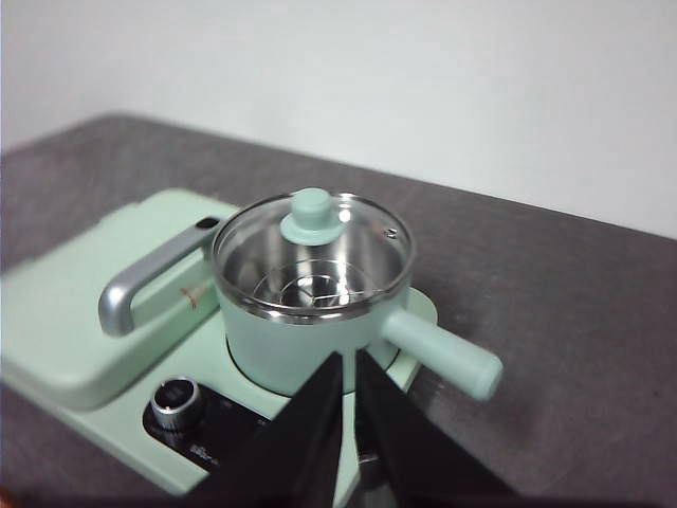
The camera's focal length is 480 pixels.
Please tell me the depth of the steamer at <308, 340> as seen from the camera.
Answer: 32.7 cm.
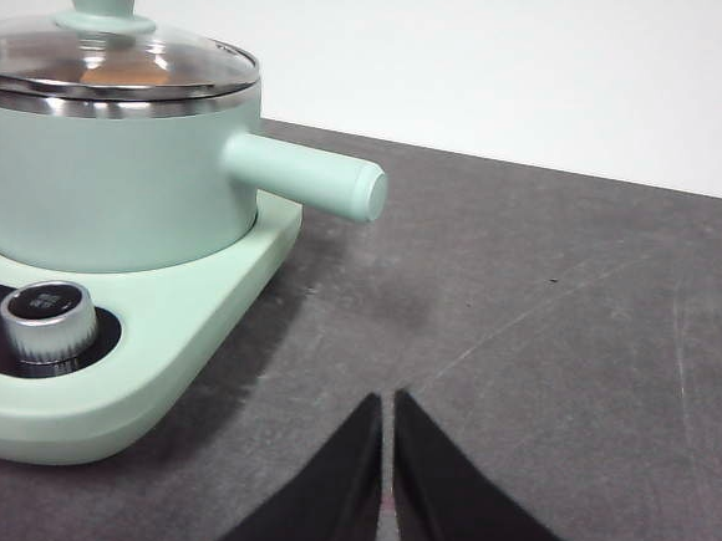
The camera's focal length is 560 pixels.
Please tell me the depth of the pot at <113, 180> as seen from the camera.
Answer: 26.9 cm.
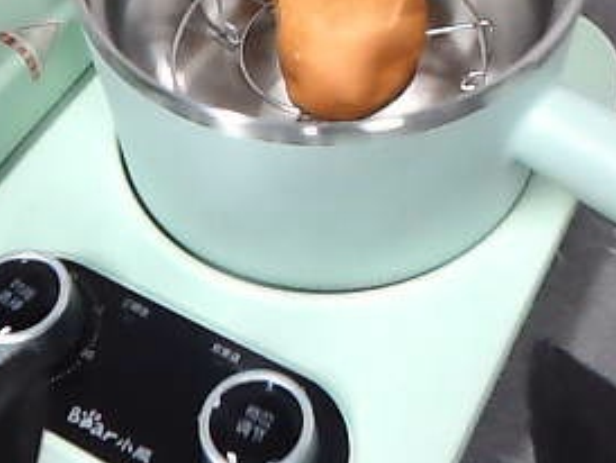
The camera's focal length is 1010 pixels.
Please tell me the depth of the surface at <122, 430> as seen from the camera.
Answer: 30.8 cm.
